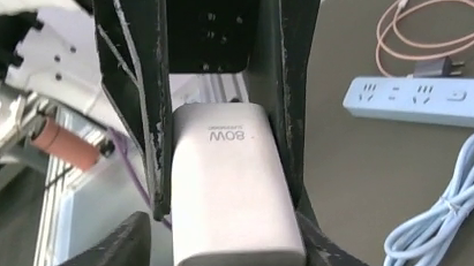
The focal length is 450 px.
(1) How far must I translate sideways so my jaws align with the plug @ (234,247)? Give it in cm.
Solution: Right by 0.5 centimetres.
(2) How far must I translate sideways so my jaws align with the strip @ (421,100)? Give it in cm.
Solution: Right by 21.2 centimetres.
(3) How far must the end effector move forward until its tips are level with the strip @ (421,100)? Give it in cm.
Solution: 27.7 centimetres.
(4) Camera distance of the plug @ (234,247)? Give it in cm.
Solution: 10.2 centimetres.
